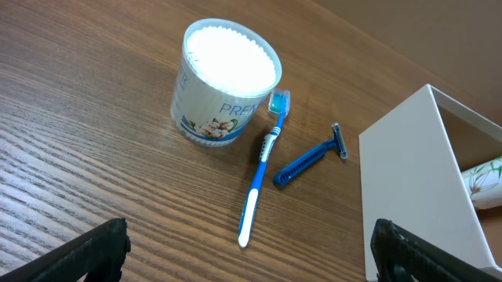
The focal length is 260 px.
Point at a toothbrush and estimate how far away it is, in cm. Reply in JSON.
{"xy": [279, 98], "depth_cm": 30.1}
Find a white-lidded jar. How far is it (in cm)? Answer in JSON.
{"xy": [215, 105], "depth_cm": 19.2}
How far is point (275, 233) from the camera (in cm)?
22.0
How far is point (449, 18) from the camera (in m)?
0.51
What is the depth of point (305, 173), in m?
0.27
